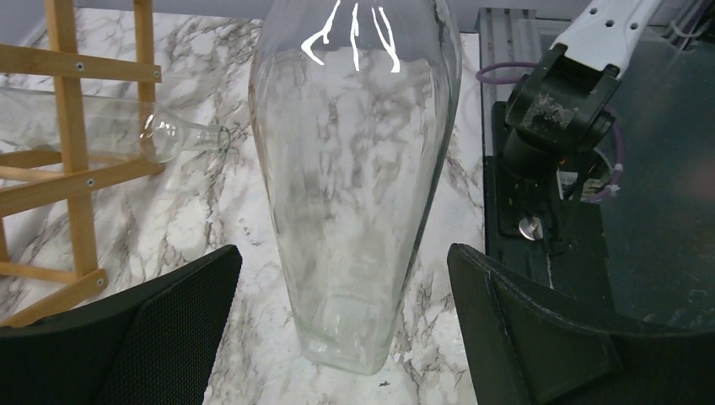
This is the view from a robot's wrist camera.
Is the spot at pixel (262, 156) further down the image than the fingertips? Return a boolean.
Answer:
False.
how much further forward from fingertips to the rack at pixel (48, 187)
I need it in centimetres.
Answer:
12.8 cm.
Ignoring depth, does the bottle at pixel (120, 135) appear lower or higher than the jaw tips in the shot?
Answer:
Higher.
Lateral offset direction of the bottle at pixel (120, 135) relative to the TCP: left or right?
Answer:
Left.
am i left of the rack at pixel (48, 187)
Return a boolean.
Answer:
False
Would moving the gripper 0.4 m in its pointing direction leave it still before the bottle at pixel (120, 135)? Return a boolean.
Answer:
False
